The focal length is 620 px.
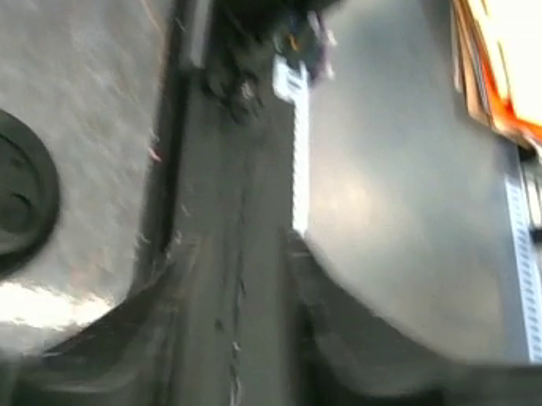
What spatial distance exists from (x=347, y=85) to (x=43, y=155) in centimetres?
40.9

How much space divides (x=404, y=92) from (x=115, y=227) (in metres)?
0.409

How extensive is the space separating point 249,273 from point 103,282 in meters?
0.121

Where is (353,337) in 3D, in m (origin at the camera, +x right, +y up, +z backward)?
(0.011, -0.018, -0.086)

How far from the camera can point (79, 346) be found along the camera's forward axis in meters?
0.082

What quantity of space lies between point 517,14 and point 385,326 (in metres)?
0.891

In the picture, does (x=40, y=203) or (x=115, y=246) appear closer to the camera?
(x=40, y=203)

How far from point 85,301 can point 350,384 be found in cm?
35.5

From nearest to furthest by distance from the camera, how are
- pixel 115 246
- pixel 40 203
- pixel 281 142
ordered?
pixel 40 203
pixel 115 246
pixel 281 142

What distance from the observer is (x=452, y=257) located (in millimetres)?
670

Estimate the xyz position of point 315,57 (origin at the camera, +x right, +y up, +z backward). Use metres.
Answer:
(0.044, 0.146, -0.612)

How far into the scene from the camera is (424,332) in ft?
1.974

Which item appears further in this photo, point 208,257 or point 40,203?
point 208,257

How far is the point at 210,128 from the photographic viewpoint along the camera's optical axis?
0.500m

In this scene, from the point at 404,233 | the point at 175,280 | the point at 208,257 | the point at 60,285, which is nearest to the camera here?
the point at 175,280

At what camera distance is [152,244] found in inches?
17.24

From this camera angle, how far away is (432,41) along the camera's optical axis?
785mm

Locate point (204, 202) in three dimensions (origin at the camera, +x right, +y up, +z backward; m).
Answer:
(-0.052, 0.001, -0.474)

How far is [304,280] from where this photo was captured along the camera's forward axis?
0.361 ft

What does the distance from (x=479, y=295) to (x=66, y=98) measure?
0.481 meters

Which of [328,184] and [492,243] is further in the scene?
[492,243]

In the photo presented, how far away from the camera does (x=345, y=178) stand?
594mm

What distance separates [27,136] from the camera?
11.45 inches
